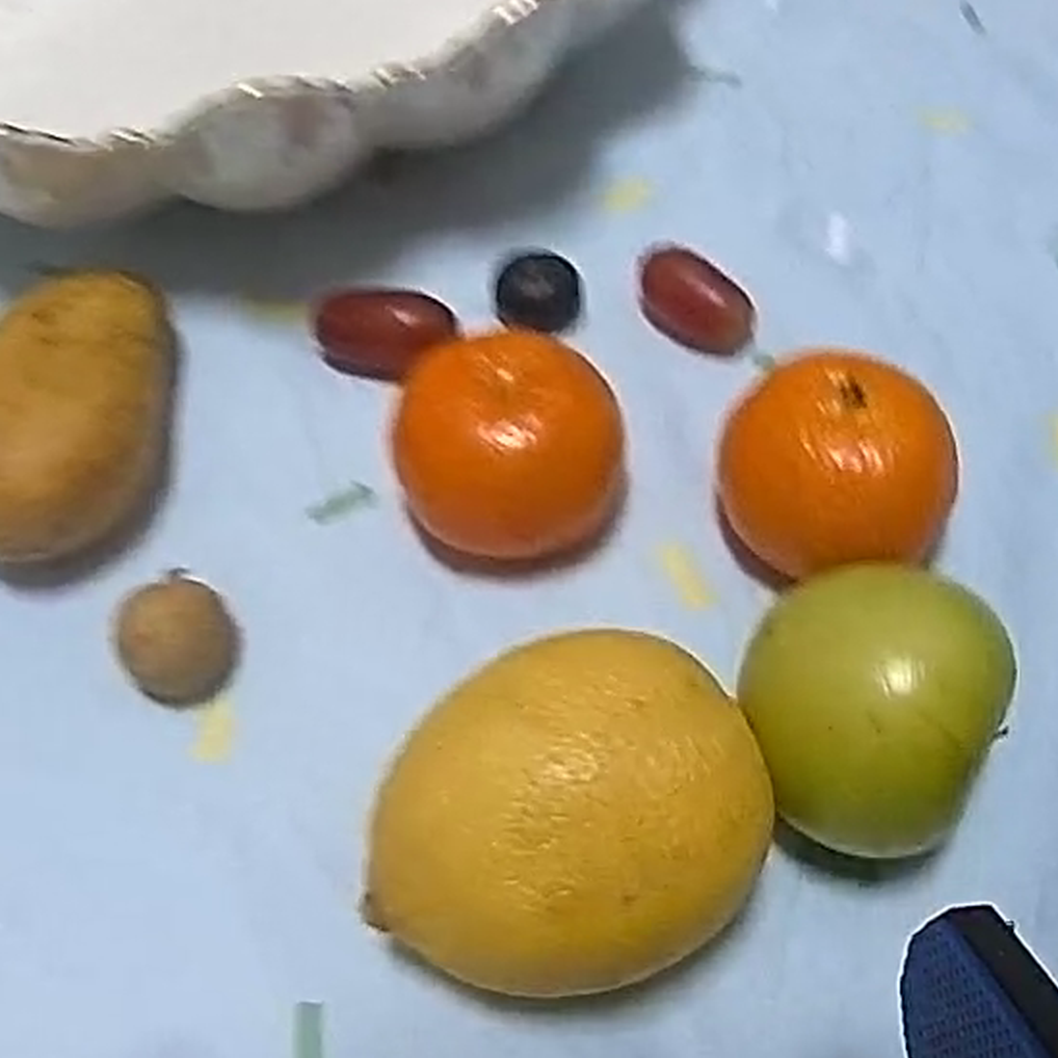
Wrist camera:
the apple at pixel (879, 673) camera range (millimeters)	171
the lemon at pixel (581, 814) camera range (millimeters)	160
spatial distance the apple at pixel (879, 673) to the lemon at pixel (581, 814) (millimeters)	52
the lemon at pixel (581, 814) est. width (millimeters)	56
